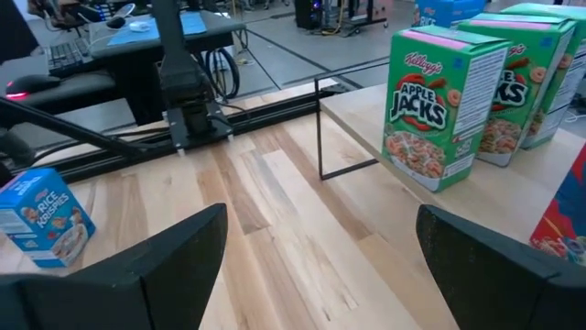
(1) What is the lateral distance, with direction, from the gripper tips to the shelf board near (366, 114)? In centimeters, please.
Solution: Around 8.0 cm to the right.
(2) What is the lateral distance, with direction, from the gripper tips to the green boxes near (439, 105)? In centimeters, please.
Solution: Around 9.6 cm to the right.
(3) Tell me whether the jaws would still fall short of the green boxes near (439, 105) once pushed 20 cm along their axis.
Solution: no
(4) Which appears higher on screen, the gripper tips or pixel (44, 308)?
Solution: The gripper tips are higher in the picture.
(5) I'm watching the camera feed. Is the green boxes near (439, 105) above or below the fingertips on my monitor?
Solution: In the camera image, the green boxes near (439, 105) is above the fingertips.
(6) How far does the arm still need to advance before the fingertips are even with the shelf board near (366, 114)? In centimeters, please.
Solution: The shelf board near (366, 114) is 29.4 cm ahead.
